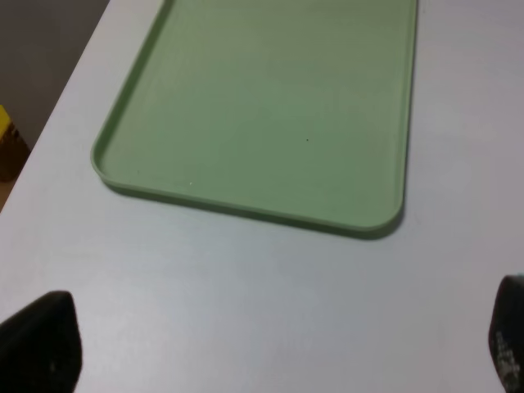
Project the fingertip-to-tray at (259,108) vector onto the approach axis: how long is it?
About 13.4 inches.
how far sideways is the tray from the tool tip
Left: 0.3 inches.
